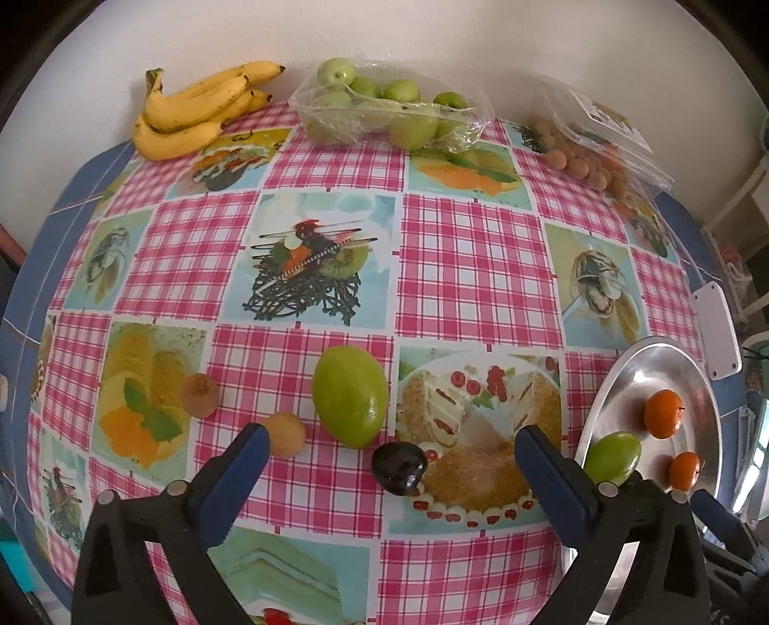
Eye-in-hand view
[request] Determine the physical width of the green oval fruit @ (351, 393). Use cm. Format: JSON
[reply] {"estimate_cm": 3.8}
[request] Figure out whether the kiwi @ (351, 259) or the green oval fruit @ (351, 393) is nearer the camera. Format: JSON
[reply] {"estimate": "green oval fruit"}
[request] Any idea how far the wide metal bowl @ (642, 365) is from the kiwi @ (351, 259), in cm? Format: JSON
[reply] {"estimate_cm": 24.1}
